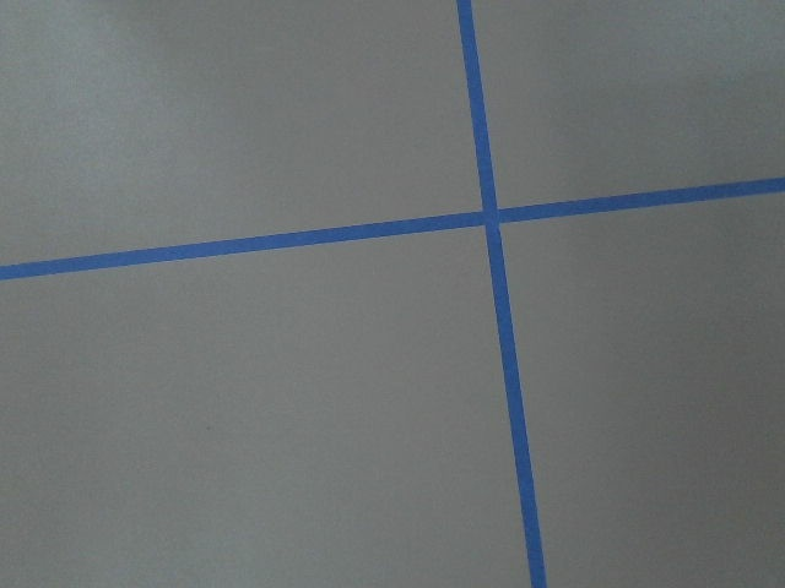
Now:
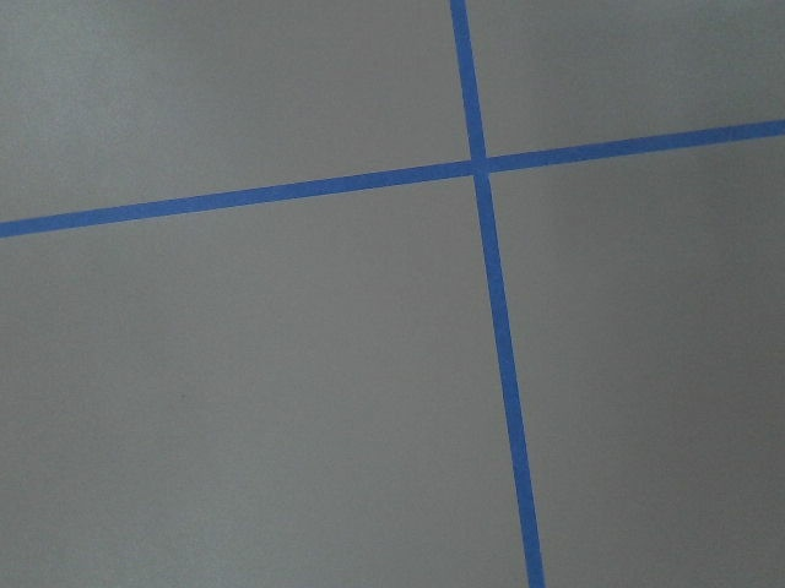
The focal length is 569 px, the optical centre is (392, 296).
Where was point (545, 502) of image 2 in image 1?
[550, 538]
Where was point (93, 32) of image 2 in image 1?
[135, 86]
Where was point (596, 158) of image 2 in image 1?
[600, 212]
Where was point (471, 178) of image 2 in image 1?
[482, 227]
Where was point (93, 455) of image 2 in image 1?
[120, 482]
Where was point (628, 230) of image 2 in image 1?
[630, 280]
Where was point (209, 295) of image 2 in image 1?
[234, 333]
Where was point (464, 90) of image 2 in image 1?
[477, 146]
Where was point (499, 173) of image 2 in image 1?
[509, 223]
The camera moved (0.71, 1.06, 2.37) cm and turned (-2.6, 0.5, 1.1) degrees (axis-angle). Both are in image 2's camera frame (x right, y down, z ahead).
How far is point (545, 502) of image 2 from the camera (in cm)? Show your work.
Same point in image 1: (550, 538)
Lens distortion: small
With the camera's turn undone = (550, 538) rotated by (2.6, -0.5, -1.1) degrees = (546, 505)
Parallax in y = 505 - 502 = 3 px, too small to triangulate
Depth by eye ≈ 36.2 cm
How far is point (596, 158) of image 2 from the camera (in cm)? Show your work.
Same point in image 1: (600, 212)
Lens distortion: small
With the camera's turn undone = (600, 212) rotated by (2.6, -0.5, -1.1) degrees = (594, 182)
Parallax in y = 182 - 158 = 24 px
Pixels from centre = 182 - 296 = -114 px
Depth = (focal length · move down - pixels from centre · move ahead) / parallax = (569 · 1.06 - (-114) · 2.37) / 24 = (603.14 - (-270.18)) / 24 = 873.32 / 24 = 36.4 cm
